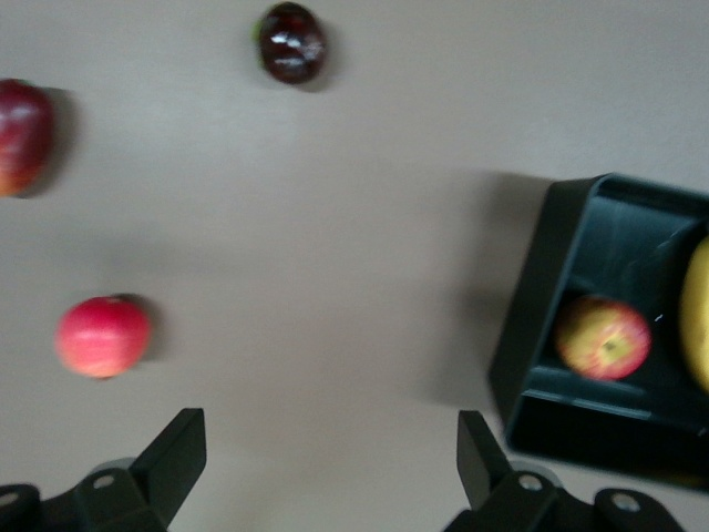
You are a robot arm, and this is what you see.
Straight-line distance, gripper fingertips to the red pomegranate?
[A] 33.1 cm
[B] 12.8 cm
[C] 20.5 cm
[A] 33.1 cm
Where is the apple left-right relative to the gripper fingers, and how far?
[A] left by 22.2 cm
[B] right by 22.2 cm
[B] right by 22.2 cm
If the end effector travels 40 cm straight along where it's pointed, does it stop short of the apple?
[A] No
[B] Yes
[A] No
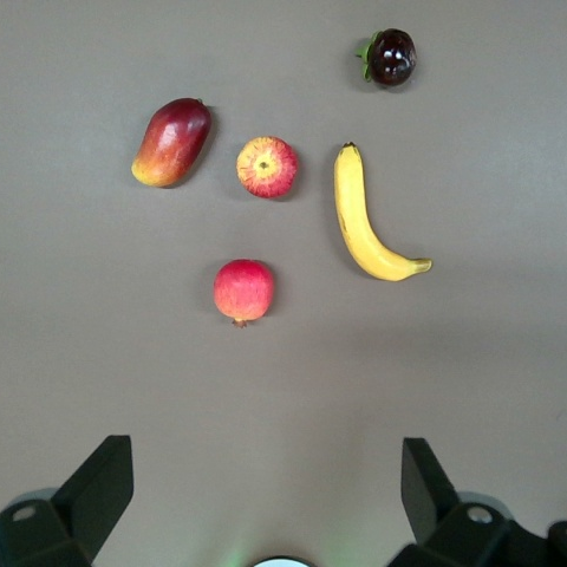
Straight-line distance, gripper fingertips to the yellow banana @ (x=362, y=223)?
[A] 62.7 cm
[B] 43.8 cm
[B] 43.8 cm
